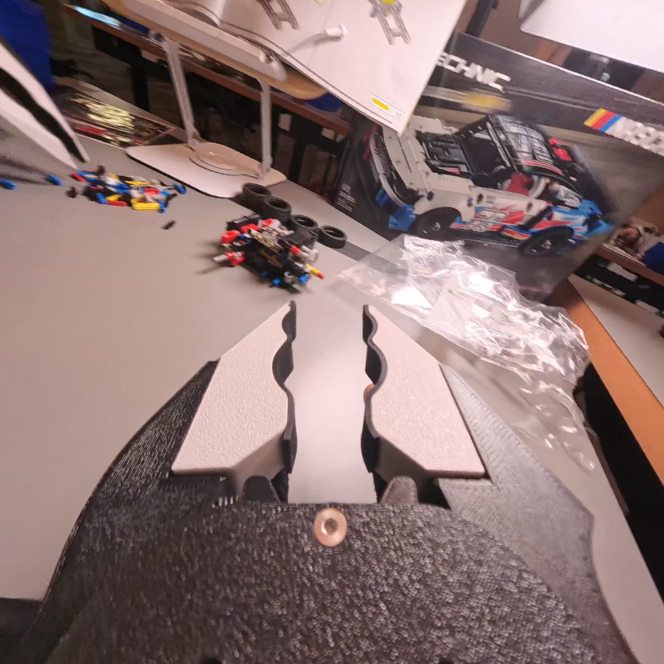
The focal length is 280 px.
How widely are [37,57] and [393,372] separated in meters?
0.76

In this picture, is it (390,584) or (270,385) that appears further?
(270,385)

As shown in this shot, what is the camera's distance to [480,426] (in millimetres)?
72

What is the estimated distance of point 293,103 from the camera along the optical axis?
1386 mm

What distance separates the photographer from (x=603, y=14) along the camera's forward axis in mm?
316

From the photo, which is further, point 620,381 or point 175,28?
point 175,28

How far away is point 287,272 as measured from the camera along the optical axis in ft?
0.96

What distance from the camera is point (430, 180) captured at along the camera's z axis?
1.379 feet

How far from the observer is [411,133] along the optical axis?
16.05 inches

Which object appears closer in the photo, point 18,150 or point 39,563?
point 39,563

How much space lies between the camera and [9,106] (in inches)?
9.27

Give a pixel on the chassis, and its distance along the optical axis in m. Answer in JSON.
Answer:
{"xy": [269, 247], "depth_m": 0.289}

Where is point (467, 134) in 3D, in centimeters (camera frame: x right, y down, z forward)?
(18.1, -26.5, 37.4)

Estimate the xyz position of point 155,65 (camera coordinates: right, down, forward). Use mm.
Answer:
(-1014, -1525, 1596)

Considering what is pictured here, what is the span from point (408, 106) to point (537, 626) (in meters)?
0.45

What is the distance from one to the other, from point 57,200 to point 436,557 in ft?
1.34

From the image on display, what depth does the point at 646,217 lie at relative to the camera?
132.2 cm

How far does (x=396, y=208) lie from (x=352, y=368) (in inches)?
13.22
